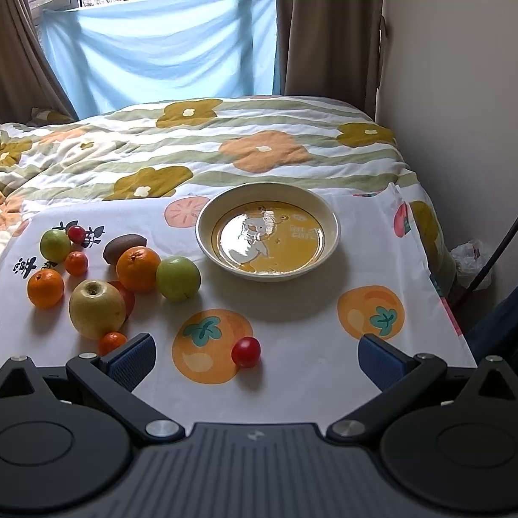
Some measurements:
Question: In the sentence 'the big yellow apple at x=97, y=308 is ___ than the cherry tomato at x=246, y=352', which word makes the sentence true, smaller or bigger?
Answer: bigger

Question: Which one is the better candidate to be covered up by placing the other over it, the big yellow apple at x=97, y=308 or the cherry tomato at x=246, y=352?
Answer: the cherry tomato

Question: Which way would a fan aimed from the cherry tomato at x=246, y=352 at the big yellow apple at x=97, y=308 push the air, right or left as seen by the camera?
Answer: left

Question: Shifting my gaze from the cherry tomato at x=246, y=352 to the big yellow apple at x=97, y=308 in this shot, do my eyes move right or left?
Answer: left

